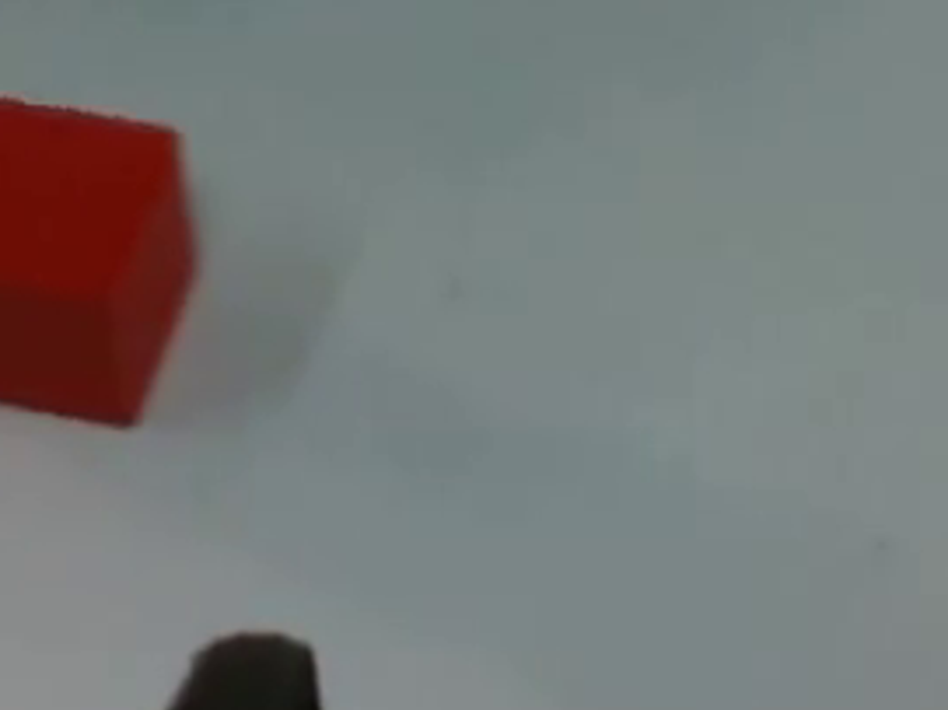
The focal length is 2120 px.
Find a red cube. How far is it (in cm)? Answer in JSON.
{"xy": [40, 267], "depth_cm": 43.1}
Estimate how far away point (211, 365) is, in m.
0.477
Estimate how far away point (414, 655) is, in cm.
42.8
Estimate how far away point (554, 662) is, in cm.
42.7
